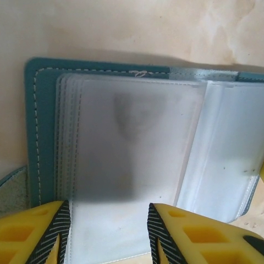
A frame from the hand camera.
whats the distance to the teal cover near <42, 137> from the gripper fingers
Use cm. A rough figure will do. Roughly 4 cm
